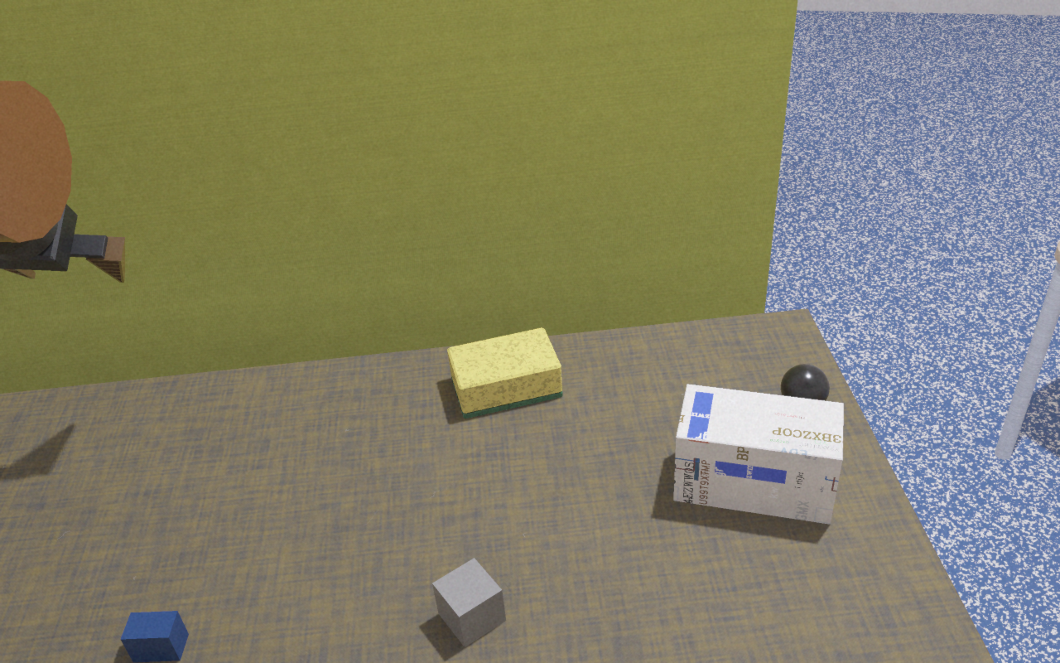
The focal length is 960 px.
Range to the ball at x=805, y=383? Reply in plain English. Its depth is about 33.5 in.
Determine the distance from the ball at x=805, y=383 to the spot at x=556, y=465. Reply in plain English. I'd say 9.1 in.
Measure the straight-line distance from the spot at x=667, y=411 to the block at x=469, y=602. Reply in plain English. Around 11.3 in, point to point.
Which would the camera see as farther away: the block at x=469, y=602 or the sponge at x=505, y=372? Reply in plain English. The sponge is further away.
Which has the lower depth value, the spot at x=6, y=174 or the spot at x=1009, y=459? Reply in plain English. The spot at x=6, y=174 is nearer.
Please identify which of the spot at x=556, y=465 and the spot at x=154, y=213 is nearest the camera. Reply in plain English. Pretty sure it's the spot at x=556, y=465.
What's the z-distance of the spot at x=792, y=500 from the camera? Reply in plain English. The spot at x=792, y=500 sits about 30.2 in away.
